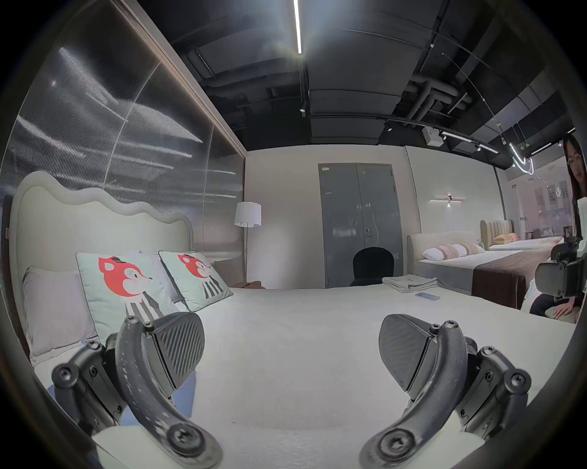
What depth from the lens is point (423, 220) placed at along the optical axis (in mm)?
2686

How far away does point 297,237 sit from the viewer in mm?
2897

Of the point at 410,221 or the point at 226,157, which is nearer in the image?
the point at 226,157

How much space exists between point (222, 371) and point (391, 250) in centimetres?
306.5

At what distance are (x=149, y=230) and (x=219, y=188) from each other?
1398 millimetres

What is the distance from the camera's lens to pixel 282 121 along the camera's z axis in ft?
10.34

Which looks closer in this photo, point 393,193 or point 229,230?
point 229,230

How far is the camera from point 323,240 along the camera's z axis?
2.86 meters

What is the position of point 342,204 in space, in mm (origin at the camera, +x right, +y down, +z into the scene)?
(836, -514, 2882)

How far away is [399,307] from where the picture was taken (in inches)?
27.10

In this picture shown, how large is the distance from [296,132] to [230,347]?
11.711ft

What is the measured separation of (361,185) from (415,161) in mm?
1405

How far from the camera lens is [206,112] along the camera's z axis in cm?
170.3

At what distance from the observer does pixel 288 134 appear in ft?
10.18

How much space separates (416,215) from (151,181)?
12.458 feet

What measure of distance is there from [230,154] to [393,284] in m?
2.82

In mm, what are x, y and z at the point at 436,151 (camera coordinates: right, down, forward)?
(3179, -1857, 2740)

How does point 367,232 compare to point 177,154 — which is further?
point 367,232

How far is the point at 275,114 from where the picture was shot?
3.18 m

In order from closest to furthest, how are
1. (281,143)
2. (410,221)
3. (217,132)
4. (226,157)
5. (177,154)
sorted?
(177,154)
(217,132)
(226,157)
(410,221)
(281,143)

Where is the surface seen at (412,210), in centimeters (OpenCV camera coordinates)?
(221.2, -43.3, 274.1)

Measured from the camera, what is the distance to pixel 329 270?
2.81 m

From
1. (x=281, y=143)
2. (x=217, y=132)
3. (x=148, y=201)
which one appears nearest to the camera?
(x=148, y=201)
